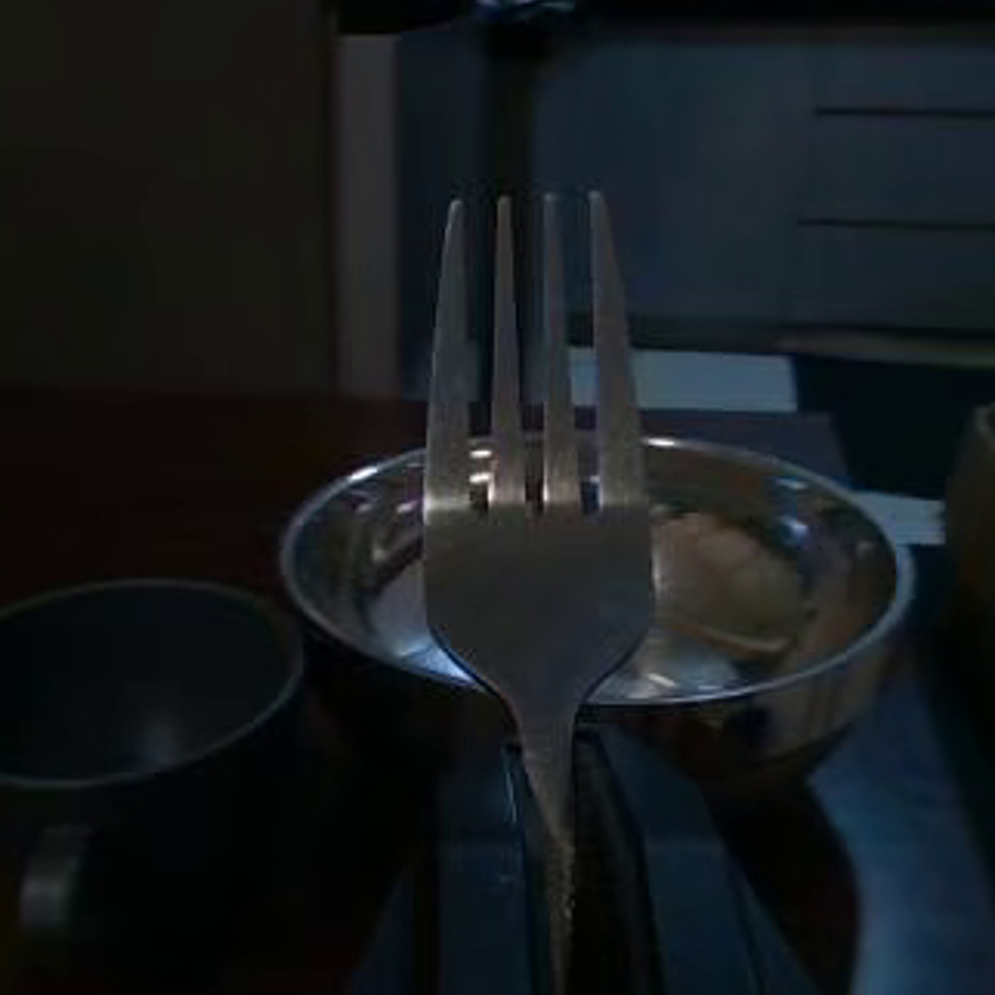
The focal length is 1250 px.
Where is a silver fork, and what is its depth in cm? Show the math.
Location: (542, 594)
Opposite edges: (427, 607), (650, 607)
Span in the image = 650 - 427 = 223 px
Actual span ≈ 2.2 cm
Depth = focal length · actual span / span in the image = 1250 · 2.2 / 223 = 12.3 cm
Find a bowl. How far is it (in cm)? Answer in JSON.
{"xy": [783, 585], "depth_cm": 37.4}
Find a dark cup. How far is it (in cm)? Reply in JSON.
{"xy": [103, 730], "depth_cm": 35.1}
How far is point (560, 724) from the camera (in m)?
0.12
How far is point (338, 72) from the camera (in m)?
0.95
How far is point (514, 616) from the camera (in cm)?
12.3
